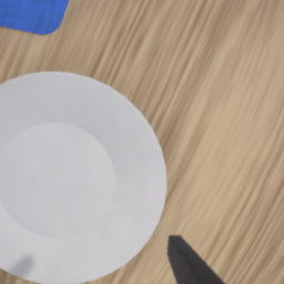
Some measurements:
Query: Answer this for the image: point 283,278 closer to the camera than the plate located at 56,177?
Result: no
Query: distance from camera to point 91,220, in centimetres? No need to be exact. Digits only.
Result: 23
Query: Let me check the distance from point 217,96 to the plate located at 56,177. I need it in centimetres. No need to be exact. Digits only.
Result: 14
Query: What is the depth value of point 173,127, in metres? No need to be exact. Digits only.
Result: 0.23
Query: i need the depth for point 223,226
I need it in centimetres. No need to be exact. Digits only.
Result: 25
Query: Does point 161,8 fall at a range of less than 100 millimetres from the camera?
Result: no
